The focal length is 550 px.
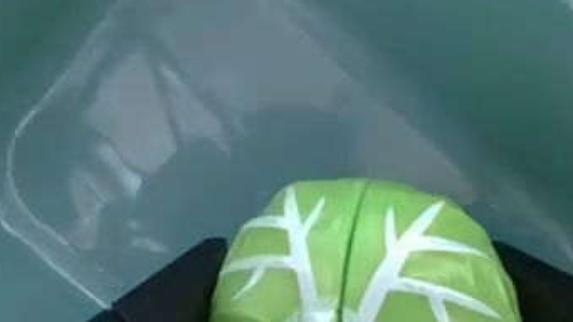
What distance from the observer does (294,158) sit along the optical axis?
4.86 inches

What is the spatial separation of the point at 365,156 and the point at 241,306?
0.06 meters

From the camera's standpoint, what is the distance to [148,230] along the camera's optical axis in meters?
0.12

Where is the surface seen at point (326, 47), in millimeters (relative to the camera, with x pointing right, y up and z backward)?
(9, 26, -124)

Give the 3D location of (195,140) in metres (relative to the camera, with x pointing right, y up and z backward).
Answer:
(-0.020, 0.005, -0.124)

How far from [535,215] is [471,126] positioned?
26 mm

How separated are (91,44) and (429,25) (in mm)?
75

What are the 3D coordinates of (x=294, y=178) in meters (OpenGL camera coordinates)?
(0.002, -0.004, -0.123)

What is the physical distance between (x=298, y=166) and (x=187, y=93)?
3.0 centimetres

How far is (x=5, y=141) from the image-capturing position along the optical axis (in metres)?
0.12

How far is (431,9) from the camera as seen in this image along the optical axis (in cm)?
12.3

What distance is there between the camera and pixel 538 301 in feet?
0.27

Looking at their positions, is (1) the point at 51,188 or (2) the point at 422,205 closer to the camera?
(2) the point at 422,205

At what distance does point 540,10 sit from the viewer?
123 mm

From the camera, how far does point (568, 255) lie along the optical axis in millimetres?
124

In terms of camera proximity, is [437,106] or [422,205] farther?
[437,106]

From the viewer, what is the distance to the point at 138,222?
12.4 centimetres

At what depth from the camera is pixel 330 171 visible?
0.12 m

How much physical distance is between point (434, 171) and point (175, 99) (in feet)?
0.20
